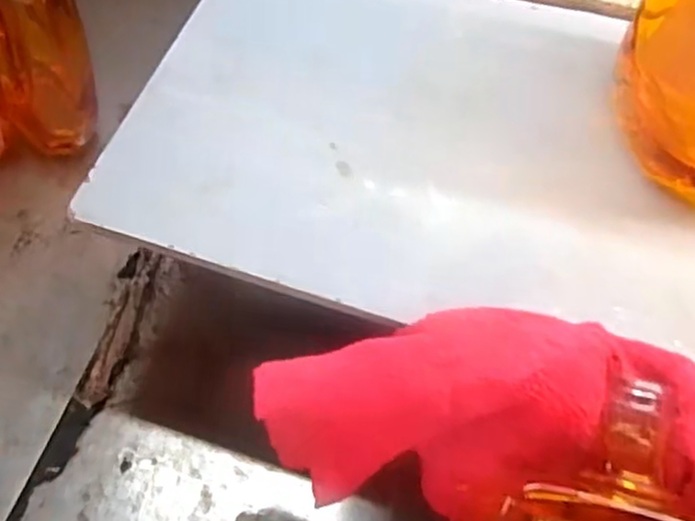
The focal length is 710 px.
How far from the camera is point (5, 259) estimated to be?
44.1cm

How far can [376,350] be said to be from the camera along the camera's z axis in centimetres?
29.1

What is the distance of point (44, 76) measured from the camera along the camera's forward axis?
0.452 m

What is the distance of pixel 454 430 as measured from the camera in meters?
0.290

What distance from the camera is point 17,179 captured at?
1.564ft

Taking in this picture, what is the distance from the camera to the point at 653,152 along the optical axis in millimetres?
377

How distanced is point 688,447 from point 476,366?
76mm

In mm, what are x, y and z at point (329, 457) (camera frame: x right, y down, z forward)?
(-10, 83, 315)

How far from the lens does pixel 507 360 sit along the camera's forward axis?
0.907 feet

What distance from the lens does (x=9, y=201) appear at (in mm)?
465

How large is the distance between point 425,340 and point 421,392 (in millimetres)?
20

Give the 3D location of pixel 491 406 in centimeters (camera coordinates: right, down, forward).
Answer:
(5.0, 5.3, 28.1)

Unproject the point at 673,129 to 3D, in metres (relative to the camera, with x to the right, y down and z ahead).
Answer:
(0.148, -0.063, 0.364)

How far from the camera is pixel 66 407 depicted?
39.0cm
